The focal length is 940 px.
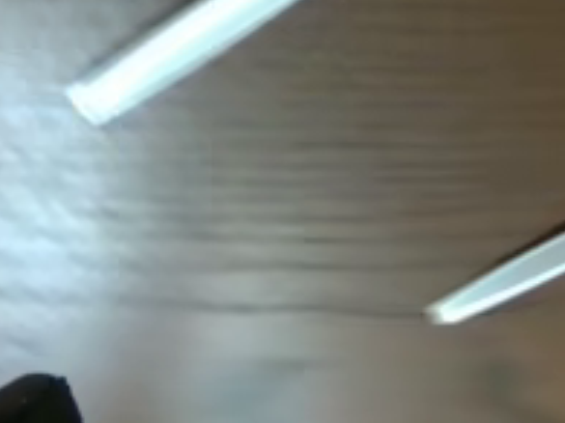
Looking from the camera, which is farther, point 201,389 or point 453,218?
point 201,389

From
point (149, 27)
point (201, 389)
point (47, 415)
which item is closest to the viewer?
point (47, 415)

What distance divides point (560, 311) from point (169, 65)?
12.9 cm

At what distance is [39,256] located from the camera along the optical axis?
0.260 meters

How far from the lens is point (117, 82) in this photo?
0.232m

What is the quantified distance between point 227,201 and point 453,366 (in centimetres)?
8.4

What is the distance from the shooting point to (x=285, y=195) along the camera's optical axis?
24.8cm

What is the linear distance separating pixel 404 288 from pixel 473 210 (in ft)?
0.100

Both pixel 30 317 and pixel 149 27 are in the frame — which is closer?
pixel 149 27

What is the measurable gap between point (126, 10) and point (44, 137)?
3.9 centimetres

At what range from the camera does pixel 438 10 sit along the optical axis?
22.0cm

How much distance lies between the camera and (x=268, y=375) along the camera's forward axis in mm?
279

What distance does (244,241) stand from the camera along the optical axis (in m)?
0.256

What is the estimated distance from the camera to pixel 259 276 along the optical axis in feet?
0.859

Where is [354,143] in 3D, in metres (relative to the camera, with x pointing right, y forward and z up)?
(0.019, 0.239, 0.017)

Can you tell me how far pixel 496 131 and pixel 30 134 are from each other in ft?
0.372

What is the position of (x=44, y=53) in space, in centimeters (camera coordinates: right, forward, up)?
(-5.3, 23.0, 3.7)

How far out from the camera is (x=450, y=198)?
0.247m

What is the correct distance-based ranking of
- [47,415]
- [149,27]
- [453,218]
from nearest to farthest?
[47,415] → [149,27] → [453,218]

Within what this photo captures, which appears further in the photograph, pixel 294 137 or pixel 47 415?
pixel 294 137

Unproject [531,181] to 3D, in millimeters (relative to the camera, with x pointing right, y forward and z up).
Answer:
(66, 244, 8)

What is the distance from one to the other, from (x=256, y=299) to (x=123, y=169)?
2.02 inches

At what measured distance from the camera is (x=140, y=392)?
283 mm
